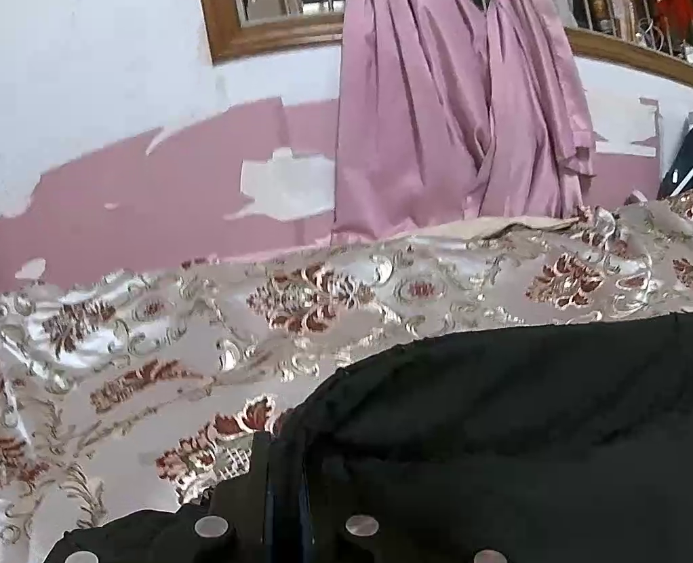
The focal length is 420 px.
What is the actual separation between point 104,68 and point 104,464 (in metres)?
0.876

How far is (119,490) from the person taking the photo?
26.2 cm

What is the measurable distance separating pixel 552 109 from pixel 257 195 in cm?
71.5

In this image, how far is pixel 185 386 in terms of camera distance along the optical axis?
1.394ft

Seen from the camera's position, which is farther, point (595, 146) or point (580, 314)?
point (595, 146)

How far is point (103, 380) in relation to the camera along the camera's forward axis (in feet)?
1.737

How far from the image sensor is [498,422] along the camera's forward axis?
0.153m

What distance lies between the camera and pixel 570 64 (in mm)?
804

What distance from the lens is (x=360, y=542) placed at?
66 millimetres

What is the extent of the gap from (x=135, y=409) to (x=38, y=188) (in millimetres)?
803

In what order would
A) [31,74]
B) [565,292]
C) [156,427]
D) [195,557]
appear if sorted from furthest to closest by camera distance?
[31,74] → [565,292] → [156,427] → [195,557]

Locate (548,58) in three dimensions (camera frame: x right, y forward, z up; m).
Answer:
(0.487, 0.794, 0.528)

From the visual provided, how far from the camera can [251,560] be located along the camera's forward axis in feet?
0.199

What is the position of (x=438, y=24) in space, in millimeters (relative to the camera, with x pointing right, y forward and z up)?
(214, 756, 551)

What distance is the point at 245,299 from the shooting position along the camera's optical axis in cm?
64.1

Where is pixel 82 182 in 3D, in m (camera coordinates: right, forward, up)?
(-0.619, 0.843, 0.261)

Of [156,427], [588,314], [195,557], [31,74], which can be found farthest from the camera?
[31,74]

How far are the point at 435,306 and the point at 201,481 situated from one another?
0.424 metres

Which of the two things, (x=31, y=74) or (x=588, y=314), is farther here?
(x=31, y=74)

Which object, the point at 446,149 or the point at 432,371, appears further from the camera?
the point at 446,149

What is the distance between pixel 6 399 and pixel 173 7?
0.868 meters

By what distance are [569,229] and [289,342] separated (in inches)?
26.82

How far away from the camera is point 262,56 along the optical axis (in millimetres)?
805
